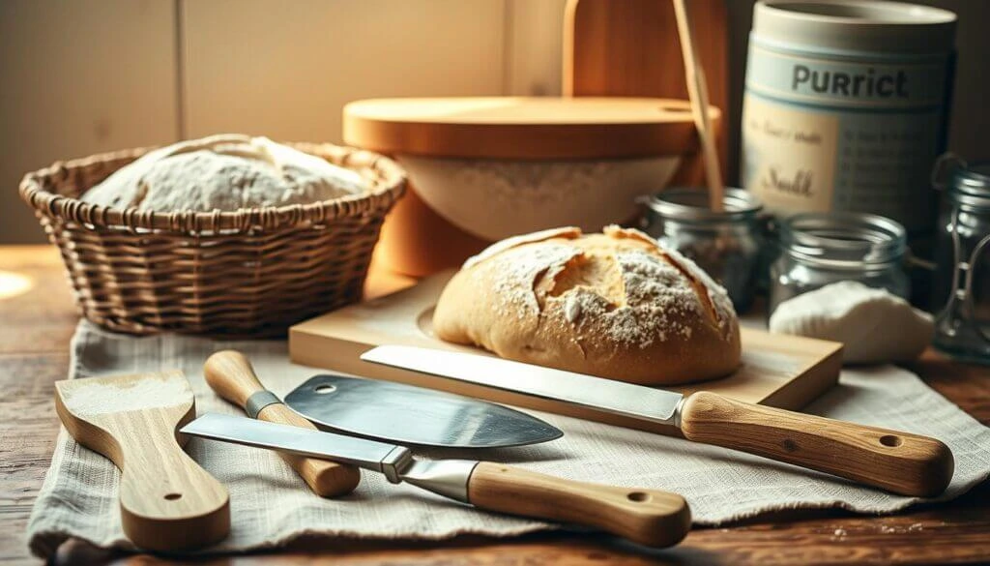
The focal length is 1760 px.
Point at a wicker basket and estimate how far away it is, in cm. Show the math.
Position in the image: (213, 251)
Edge pixels: (62, 251), (370, 251)
Span in pixels = 370 − 62 = 308 px
Physical span ≈ 19.3 cm
Distance from the camera = focal length × physical span ÷ span in pixels = 1760 × 19.3 ÷ 308 = 110.3 cm
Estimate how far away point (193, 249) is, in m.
1.070
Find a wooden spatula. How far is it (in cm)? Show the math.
Position in the image: (149, 456)
Edge pixels: (99, 378), (206, 545)
Span in pixels = √((206 − 99)² + (545 − 378)²) = 198 px
Physical span ≈ 10.0 cm
Distance from the camera = focal length × physical span ÷ span in pixels = 1760 × 10.0 ÷ 198 = 88.9 cm
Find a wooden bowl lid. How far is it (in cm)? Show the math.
Position in the image: (522, 126)
Edge pixels: (343, 126), (714, 120)
Span in pixels = √((714 − 343)² + (126 − 120)²) = 371 px
Physical span ≈ 25.6 cm
Distance from the camera = focal length × physical span ÷ span in pixels = 1760 × 25.6 ÷ 371 = 121.4 cm
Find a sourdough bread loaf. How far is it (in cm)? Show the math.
Position in the image: (593, 307)
Edge pixels: (445, 288), (736, 327)
Span in pixels = √((736 − 445)² + (327 − 288)²) = 294 px
Physical span ≈ 17.0 cm
Distance from the camera = focal length × physical span ÷ span in pixels = 1760 × 17.0 ÷ 294 = 101.8 cm
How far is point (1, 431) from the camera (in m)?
0.969
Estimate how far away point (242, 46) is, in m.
1.328
